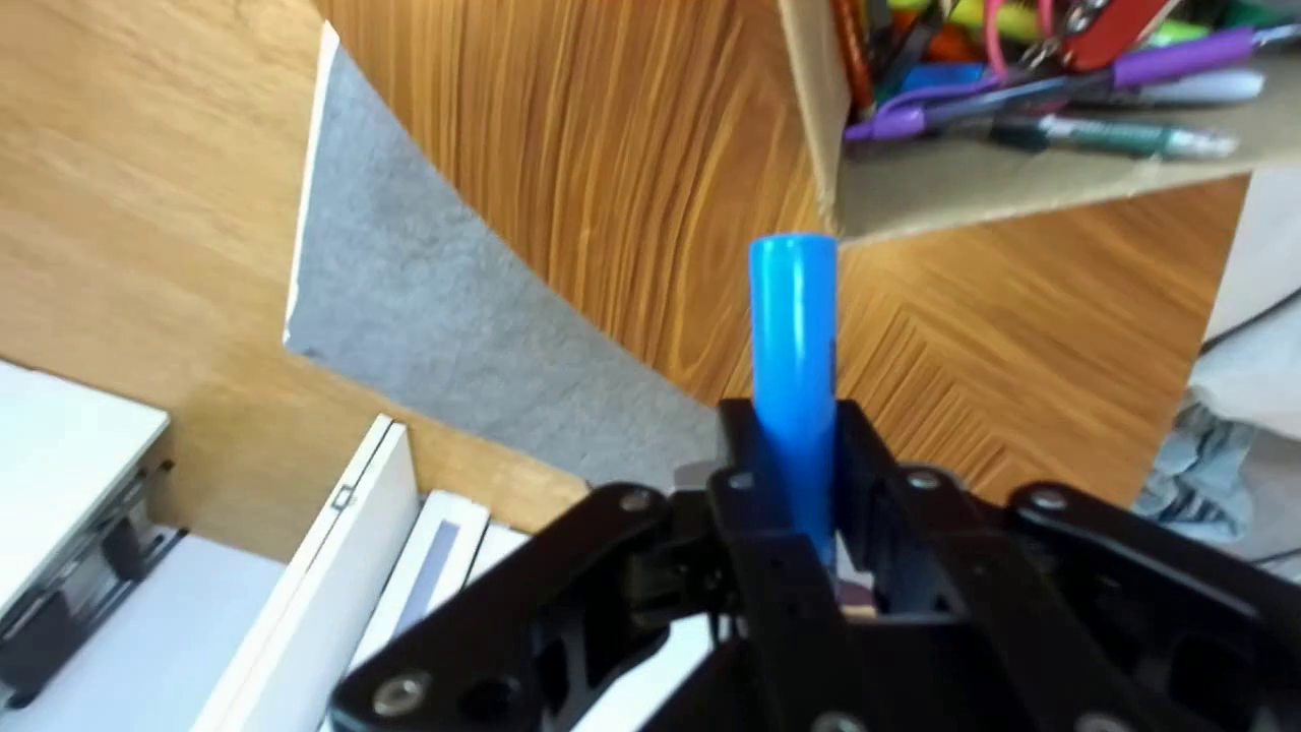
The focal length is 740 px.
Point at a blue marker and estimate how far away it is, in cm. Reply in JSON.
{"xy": [793, 257], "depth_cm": 15.2}
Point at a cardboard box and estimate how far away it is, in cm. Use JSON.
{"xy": [923, 184], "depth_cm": 27.1}
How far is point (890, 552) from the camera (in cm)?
12.8
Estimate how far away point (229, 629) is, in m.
2.32
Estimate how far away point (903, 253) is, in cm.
35.9
